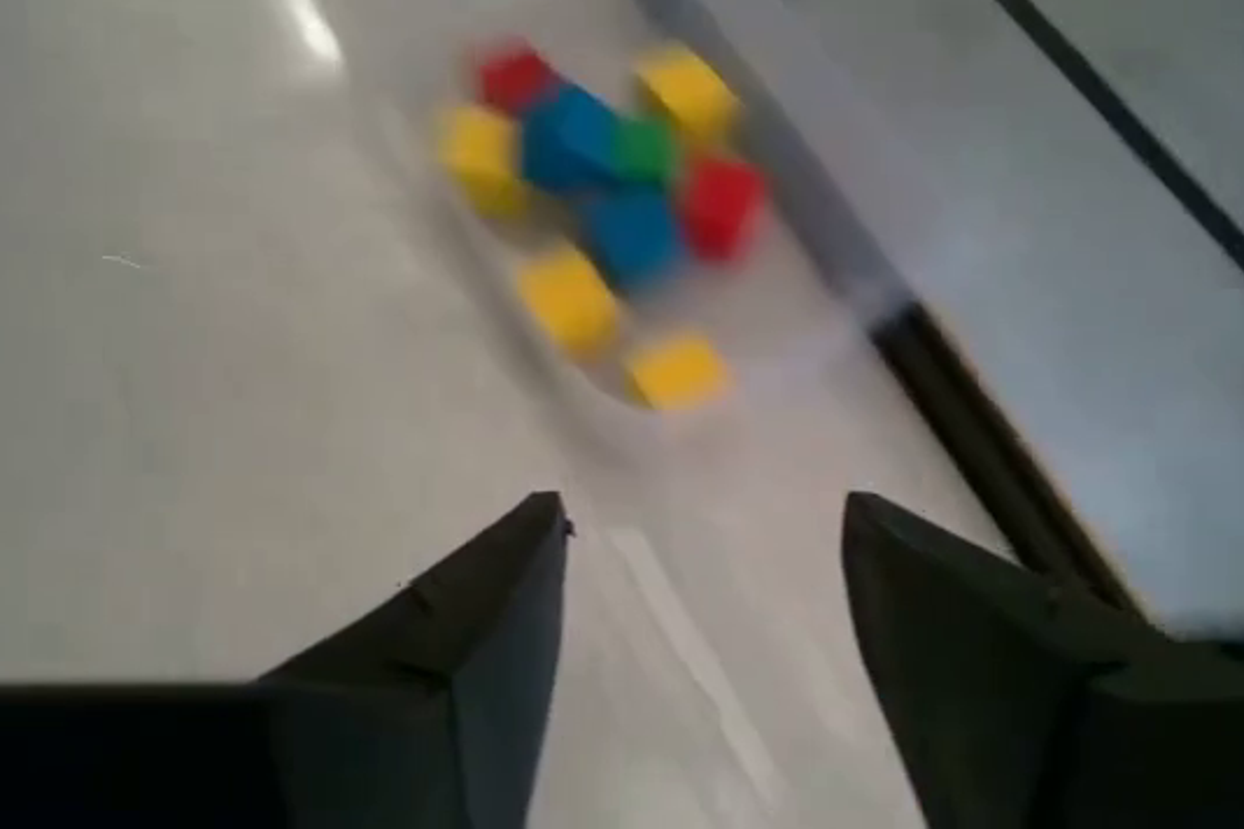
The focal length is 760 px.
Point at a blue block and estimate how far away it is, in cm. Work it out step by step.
Position in the image: (632, 231)
Edge pixels: (617, 194), (653, 283)
Apparent span = √((653 - 617)² + (283 - 194)²) = 96 px
Actual span ≈ 3.8 cm
Distance from the camera = focal length × actual span / apparent span = 760 × 3.8 / 96 = 30.1 cm
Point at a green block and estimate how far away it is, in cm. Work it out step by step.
Position in the image: (641, 143)
Edge pixels: (616, 152), (676, 152)
Apparent span = 676 - 616 = 60 px
Actual span ≈ 2.6 cm
Distance from the camera = focal length × actual span / apparent span = 760 × 2.6 / 60 = 32.9 cm
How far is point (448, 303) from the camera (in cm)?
31.6
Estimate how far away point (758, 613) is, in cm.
28.5
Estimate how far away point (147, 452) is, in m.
0.284
